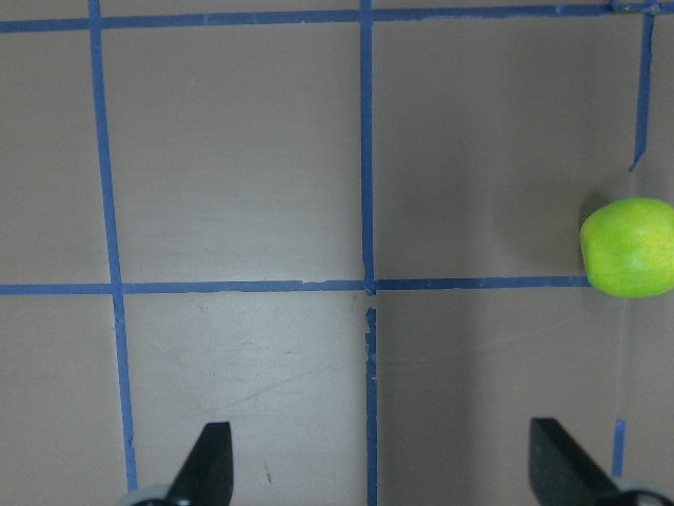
Operator: Please state the horizontal and vertical adjustment that aligns the gripper's axis with the green apple. (Unit: inches) Format: JSON Use signs: + is right and up.
Robot: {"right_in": 8, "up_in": 2}
Operator: How far in front of the end effector tip, along its axis, is the green apple? (Unit: inches) Format: JSON
Robot: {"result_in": 9}
